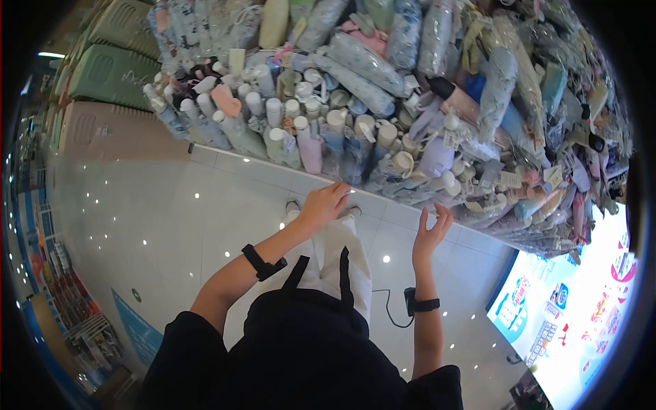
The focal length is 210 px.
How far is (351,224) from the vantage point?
1.268 metres

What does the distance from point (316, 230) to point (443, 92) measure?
36.0 cm

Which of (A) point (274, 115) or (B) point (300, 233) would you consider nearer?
(B) point (300, 233)

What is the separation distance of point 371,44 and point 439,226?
390mm

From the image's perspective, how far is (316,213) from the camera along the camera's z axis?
0.391 meters

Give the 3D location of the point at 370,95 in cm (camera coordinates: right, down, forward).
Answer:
(8.9, -20.5, 34.6)

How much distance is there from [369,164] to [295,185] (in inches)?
34.14

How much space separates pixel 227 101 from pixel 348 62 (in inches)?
11.06

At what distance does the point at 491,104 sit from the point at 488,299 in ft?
6.685

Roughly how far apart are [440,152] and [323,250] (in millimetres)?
835

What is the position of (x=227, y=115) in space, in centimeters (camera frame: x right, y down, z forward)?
(-22.7, -21.6, 43.0)

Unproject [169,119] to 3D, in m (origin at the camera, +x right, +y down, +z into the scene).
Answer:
(-0.529, -0.300, 0.539)

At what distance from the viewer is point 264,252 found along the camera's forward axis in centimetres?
37.1

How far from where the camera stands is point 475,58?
260 millimetres

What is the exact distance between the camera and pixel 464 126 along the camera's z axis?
0.314 m

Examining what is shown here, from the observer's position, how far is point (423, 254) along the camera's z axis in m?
0.401

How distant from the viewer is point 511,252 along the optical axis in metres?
1.209

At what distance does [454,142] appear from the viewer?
32.2 cm

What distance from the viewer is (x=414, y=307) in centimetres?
40.5
